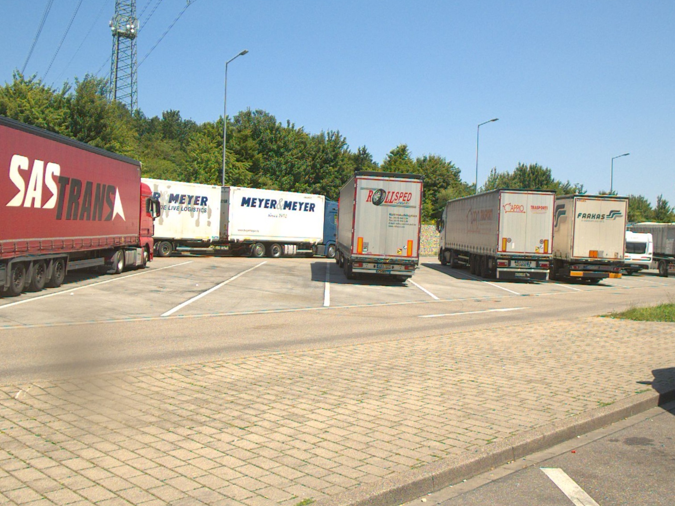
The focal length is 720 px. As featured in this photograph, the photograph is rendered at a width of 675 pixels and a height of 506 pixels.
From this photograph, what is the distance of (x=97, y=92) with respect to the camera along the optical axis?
45.6 meters

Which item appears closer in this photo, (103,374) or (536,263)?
(103,374)

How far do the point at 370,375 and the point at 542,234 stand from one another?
25714 millimetres

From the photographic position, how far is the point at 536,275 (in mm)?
32372

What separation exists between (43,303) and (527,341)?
11.2 m

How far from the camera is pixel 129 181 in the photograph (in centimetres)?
2654

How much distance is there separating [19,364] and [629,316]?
1199 centimetres

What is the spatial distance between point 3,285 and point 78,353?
26.5 ft

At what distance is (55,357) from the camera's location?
368 inches

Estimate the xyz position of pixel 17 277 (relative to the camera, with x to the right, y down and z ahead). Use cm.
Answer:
(-790, 58, 1783)

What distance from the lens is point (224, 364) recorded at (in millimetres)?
8176

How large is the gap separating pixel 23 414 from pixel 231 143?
49.9 meters

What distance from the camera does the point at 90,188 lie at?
874 inches

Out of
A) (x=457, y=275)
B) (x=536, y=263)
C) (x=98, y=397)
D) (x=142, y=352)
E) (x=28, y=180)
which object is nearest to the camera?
(x=98, y=397)

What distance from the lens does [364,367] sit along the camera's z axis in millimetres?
8330

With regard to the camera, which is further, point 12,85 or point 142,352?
point 12,85

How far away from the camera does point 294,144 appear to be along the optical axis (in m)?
59.0

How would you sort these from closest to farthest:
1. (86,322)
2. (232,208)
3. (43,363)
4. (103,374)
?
(103,374) < (43,363) < (86,322) < (232,208)

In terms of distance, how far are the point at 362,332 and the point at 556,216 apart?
69.9 ft

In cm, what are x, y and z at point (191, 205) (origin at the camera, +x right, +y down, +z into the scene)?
(-824, -256, 4068)

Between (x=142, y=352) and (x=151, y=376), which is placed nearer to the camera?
(x=151, y=376)

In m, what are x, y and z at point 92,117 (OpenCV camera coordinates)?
(-15.24, -8.06, 44.84)

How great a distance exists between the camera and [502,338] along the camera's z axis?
37.3 feet
